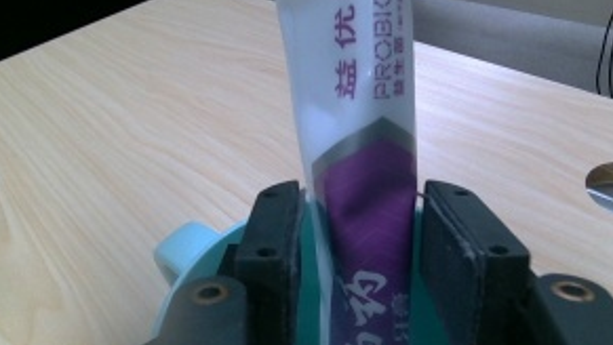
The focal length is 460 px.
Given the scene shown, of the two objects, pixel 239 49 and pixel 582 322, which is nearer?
pixel 582 322

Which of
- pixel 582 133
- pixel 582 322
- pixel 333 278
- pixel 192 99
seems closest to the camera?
pixel 582 322

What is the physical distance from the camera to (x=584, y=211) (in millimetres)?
242

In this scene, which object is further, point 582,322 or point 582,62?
point 582,62

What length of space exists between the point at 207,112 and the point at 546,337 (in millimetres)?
335

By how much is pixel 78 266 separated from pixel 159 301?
0.201 feet

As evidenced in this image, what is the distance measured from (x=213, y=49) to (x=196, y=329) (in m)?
0.425

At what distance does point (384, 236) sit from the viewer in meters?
0.083

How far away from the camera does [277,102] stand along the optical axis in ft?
1.206

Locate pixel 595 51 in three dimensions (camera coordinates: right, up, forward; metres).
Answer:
(0.907, 0.380, 1.416)

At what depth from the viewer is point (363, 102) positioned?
0.079 metres

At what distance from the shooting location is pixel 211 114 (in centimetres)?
36.7

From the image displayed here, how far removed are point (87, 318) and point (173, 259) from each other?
0.444 ft

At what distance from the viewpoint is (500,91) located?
339 millimetres

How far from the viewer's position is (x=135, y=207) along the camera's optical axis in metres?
0.295

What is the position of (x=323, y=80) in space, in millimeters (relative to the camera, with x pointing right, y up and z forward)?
(3, 16, 82)

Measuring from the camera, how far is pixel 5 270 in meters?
0.268

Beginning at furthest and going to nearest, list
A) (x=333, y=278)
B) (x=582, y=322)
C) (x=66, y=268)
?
(x=66, y=268), (x=333, y=278), (x=582, y=322)

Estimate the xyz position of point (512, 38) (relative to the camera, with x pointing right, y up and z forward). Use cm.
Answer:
(73.7, 47.7, 162.4)

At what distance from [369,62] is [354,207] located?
0.026 metres

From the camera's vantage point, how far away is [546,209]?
0.812ft

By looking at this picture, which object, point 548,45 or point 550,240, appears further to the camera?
point 548,45

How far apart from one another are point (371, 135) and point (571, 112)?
28.7 centimetres
